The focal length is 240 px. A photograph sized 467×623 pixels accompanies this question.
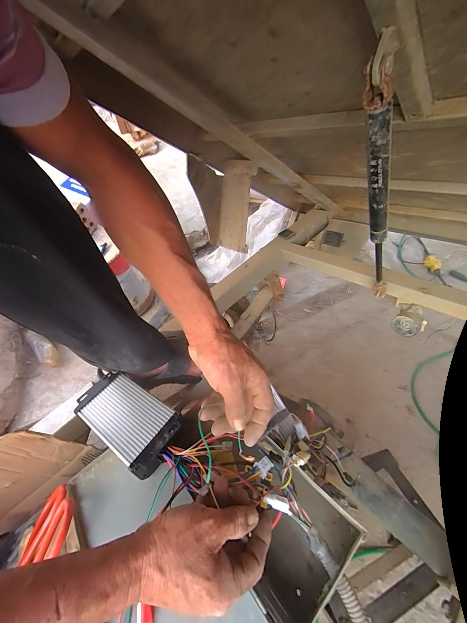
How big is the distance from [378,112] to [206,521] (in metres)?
0.405

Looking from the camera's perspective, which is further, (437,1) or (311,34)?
(311,34)

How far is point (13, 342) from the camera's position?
103.1 centimetres

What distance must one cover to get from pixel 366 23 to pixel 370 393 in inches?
39.66

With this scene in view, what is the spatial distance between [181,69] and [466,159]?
44.7 centimetres

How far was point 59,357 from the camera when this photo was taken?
1.026 meters

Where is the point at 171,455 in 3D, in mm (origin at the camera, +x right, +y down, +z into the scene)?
(-83, 194, 331)

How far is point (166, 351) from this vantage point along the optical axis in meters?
0.415

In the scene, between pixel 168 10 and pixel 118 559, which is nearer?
pixel 118 559

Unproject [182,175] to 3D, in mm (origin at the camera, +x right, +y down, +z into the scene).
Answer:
(-130, -344, 619)

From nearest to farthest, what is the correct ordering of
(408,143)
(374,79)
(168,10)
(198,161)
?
(374,79), (168,10), (408,143), (198,161)

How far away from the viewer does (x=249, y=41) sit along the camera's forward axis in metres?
0.275

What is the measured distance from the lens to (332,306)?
1.216 m

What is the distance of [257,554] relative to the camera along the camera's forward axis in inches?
9.60

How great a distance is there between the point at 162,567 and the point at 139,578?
0.058ft

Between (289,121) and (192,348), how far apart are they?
15.71 inches

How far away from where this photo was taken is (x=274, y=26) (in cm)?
24.9

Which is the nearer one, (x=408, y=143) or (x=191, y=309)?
(x=191, y=309)

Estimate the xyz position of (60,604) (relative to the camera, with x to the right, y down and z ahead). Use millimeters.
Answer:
(-121, 205, 171)

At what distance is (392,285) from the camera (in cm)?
48.5

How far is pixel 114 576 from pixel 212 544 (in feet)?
0.255

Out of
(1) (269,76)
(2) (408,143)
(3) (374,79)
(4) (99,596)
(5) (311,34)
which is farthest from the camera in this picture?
(2) (408,143)

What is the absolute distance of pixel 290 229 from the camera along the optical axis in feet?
2.319
